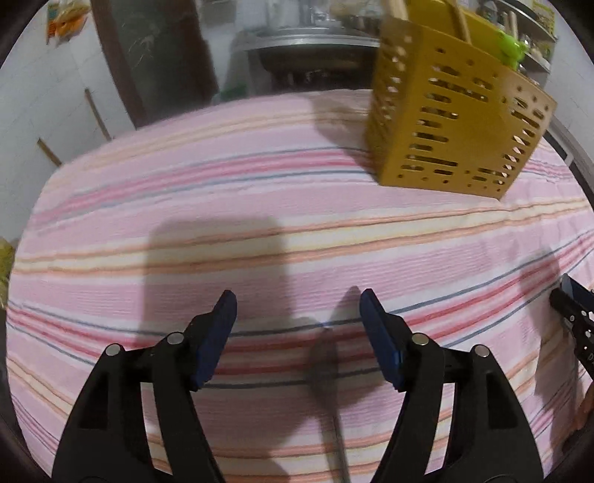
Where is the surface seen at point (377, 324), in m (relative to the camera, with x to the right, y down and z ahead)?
(0.034, 0.037, 0.088)

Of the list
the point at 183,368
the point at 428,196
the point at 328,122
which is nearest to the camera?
the point at 183,368

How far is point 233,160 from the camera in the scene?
0.637 feet

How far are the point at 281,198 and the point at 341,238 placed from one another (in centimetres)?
5.4

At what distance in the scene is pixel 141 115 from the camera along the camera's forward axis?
3.717 feet

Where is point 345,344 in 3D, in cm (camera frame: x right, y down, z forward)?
(2.7, 6.0, 11.6)

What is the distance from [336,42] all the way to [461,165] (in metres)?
0.751

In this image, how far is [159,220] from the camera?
6.40 inches

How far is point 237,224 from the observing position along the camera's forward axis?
6.25 inches

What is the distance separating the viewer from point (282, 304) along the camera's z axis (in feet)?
0.425

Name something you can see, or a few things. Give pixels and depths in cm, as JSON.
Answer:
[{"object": "dark metal spoon", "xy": [327, 375], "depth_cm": 10.8}]

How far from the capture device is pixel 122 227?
160 millimetres

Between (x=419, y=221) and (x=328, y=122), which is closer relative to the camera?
(x=419, y=221)

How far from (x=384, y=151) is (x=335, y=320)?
0.417 ft

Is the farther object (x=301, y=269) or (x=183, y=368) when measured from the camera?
(x=301, y=269)

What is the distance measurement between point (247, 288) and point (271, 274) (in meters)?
0.017

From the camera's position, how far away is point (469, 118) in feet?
0.356

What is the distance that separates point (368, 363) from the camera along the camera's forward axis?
4.32 inches
